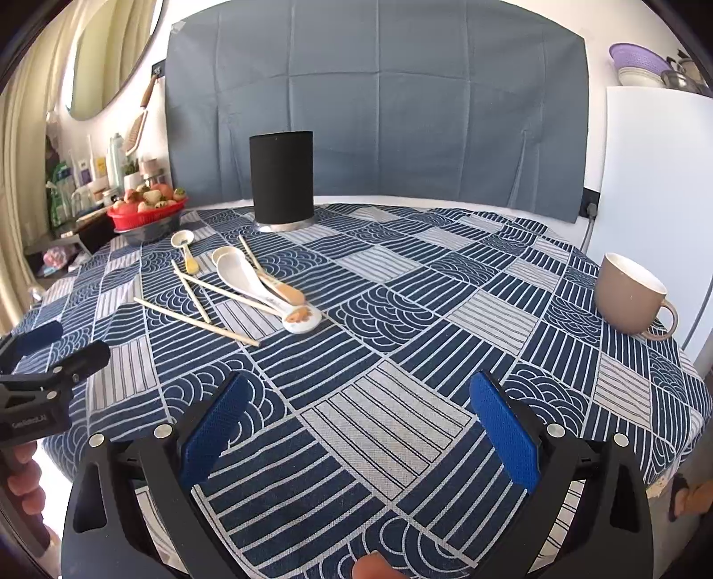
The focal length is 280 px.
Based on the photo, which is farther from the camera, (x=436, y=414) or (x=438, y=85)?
(x=438, y=85)

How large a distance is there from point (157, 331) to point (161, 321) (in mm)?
15

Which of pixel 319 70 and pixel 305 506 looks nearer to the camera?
pixel 305 506

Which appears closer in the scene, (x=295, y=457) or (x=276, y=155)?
(x=295, y=457)

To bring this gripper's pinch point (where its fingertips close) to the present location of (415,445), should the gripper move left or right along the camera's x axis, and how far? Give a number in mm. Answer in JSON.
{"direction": "right", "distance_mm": 31}

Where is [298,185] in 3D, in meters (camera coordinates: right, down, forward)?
(-0.090, -0.176, 0.404)

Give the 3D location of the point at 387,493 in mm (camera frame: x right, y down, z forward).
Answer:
(16, 95, 108)

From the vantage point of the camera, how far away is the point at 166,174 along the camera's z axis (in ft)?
1.953

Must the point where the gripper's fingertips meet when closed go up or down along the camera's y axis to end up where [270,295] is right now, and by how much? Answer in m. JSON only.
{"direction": "up", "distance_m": 0.037}

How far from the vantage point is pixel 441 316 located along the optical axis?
0.235 metres

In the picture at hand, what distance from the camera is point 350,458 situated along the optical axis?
0.125 m

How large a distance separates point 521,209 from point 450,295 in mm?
529

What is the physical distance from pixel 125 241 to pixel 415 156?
649mm

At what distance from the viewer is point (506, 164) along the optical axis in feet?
1.782

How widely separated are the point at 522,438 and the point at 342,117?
2.117 feet

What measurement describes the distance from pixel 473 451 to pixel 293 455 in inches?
3.86

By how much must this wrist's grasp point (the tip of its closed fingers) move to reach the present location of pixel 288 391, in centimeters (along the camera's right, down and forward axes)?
(-4.3, 2.4, 3.4)

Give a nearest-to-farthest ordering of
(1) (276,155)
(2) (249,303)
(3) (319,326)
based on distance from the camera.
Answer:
(3) (319,326) < (2) (249,303) < (1) (276,155)

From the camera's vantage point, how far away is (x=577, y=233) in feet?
1.979

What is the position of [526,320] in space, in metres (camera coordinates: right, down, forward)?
(0.166, 0.023, 0.227)

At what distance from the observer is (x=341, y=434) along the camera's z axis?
0.138 meters

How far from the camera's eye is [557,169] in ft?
1.719

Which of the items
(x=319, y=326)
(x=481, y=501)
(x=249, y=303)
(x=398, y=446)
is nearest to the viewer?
(x=481, y=501)

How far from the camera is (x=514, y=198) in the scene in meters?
0.587

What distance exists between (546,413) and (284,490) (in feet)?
0.546

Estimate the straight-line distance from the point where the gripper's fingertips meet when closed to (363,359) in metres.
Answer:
0.060

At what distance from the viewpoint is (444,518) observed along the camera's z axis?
0.093 m
